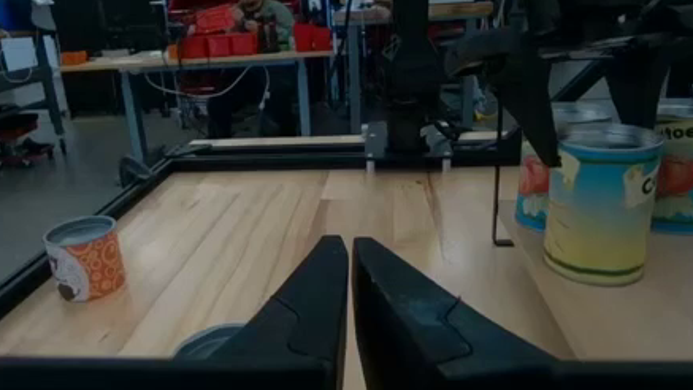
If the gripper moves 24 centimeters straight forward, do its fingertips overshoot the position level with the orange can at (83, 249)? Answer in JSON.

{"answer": false}

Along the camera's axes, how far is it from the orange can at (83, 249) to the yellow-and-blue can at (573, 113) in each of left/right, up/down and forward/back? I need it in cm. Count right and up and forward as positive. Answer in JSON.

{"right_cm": 42.9, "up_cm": 12.0, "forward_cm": -5.0}

